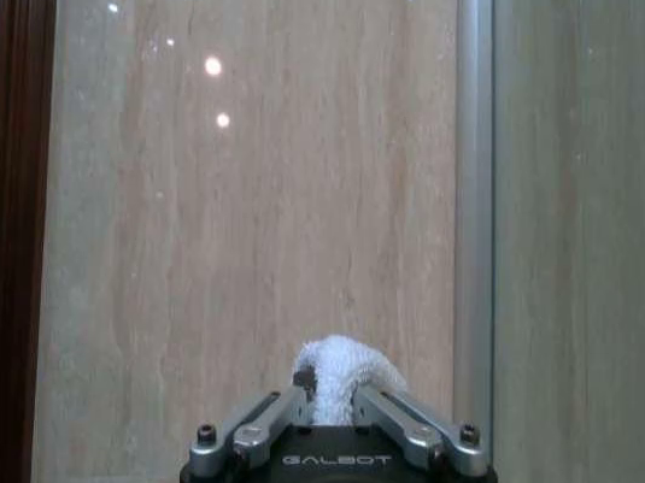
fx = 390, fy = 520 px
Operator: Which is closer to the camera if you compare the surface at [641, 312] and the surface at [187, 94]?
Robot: the surface at [187, 94]
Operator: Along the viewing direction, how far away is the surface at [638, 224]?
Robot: 579 mm
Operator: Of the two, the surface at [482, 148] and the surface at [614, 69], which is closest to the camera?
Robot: the surface at [482, 148]
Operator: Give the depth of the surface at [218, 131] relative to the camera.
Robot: 468 mm
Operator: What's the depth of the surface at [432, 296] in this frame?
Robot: 505 mm
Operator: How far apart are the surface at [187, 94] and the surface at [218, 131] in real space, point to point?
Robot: 49 mm
